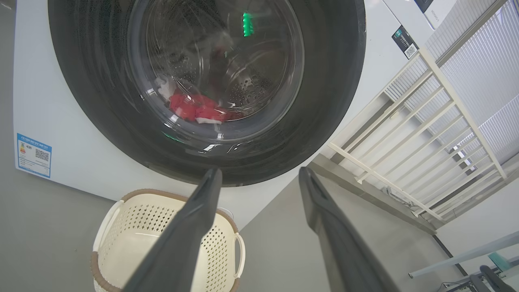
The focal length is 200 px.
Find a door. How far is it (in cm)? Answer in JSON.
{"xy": [101, 81], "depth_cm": 31.5}
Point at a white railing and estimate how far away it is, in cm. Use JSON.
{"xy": [437, 114], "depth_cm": 144.7}
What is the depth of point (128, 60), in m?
0.334
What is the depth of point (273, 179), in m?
0.526
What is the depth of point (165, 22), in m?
0.351
